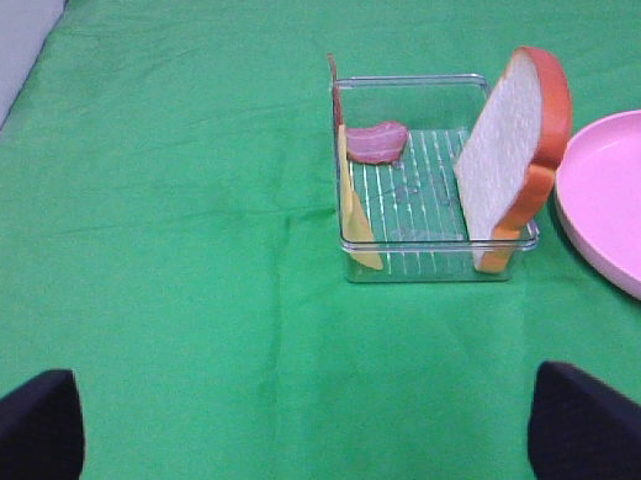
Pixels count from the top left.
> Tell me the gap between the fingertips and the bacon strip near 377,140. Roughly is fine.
44 cm.
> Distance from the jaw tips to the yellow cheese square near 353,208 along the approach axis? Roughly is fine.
30 cm.
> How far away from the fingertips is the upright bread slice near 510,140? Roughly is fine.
33 cm.
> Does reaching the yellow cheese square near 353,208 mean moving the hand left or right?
Right.
